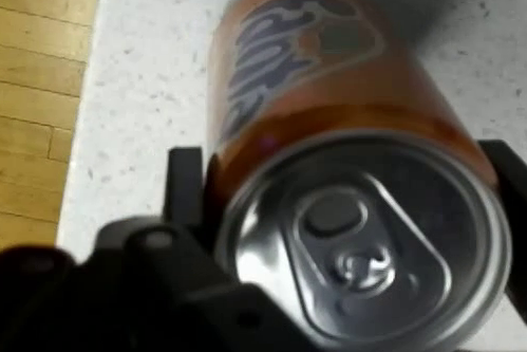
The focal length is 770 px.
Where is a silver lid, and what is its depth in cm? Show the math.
Location: (364, 225)
Edge pixels: (273, 158), (480, 326)
Apparent span = √((480 - 273)² + (326 - 158)²) = 267 px
True span ≈ 5.2 cm
Depth = focal length × true span / apparent span = 770 × 5.2 / 267 = 15.0 cm
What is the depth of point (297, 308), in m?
0.148
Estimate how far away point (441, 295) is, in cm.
14.6
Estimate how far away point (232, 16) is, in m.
0.216
